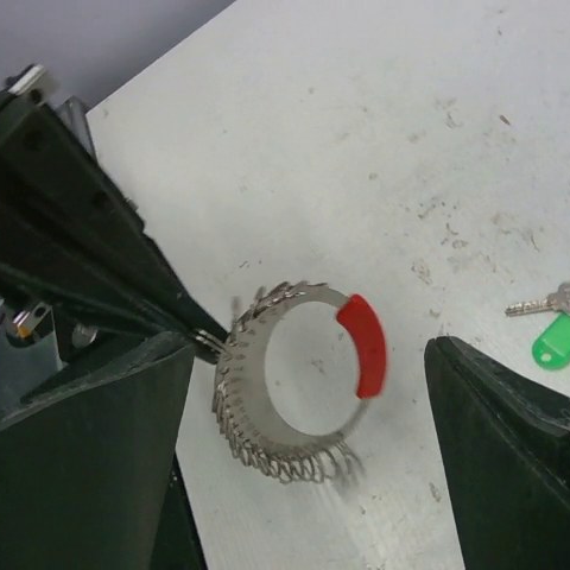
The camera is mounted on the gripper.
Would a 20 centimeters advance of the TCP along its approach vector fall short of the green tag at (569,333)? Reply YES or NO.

NO

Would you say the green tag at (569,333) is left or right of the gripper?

right

